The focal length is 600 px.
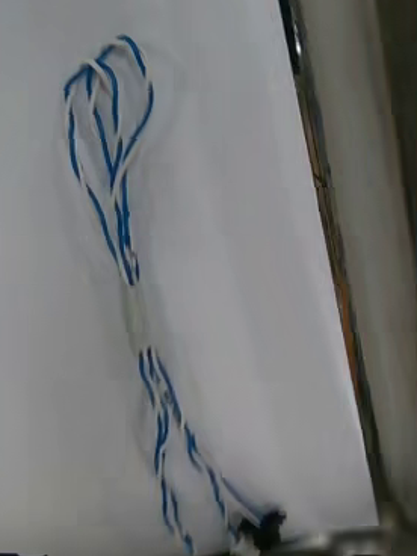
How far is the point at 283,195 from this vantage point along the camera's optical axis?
0.495 ft

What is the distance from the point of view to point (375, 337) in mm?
158

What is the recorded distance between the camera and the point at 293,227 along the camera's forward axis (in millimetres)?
154

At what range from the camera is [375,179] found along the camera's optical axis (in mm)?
131

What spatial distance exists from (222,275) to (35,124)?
60 millimetres

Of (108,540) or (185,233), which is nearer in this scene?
(185,233)

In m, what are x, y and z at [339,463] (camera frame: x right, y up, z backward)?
(0.040, -0.057, -0.183)

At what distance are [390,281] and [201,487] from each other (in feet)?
0.289

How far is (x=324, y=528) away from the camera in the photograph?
19.1 cm

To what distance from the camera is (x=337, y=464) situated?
0.599 ft

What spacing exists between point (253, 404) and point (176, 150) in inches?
2.99

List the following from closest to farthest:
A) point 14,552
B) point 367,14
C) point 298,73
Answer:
point 367,14
point 298,73
point 14,552

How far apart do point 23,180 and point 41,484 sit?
0.093m

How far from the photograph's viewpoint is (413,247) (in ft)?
0.417

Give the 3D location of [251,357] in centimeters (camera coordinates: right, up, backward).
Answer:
(1.2, -2.2, -16.7)

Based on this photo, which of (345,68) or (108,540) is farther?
(108,540)

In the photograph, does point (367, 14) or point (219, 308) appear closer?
point (367, 14)

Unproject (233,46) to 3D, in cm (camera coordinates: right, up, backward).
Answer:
(0.6, 5.3, -13.7)

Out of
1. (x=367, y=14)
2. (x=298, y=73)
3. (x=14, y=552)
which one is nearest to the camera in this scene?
(x=367, y=14)

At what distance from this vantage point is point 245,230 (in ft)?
0.504

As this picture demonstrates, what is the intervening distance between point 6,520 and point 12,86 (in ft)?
0.426

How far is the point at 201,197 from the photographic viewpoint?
0.149 meters

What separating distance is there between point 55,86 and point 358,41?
0.068 metres
